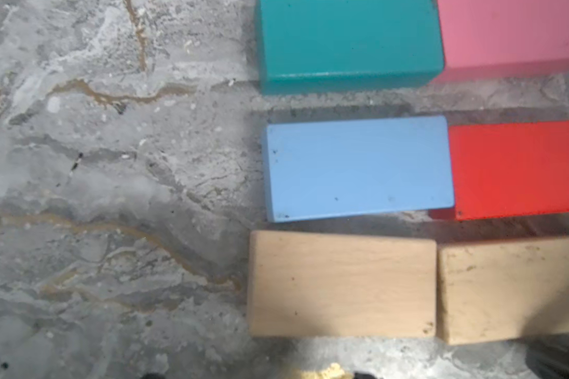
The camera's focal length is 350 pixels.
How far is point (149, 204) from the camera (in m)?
0.116
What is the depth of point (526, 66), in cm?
12.3
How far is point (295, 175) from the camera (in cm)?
10.7
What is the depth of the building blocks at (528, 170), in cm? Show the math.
True size ≈ 2.9 cm
Edge pixels: (526, 123), (530, 215)
Size in pixels = √((530 − 526)² + (215 − 123)²) = 92 px
Distance = focal length × true size ÷ size in pixels = 350 × 2.9 ÷ 92 = 11.0 cm
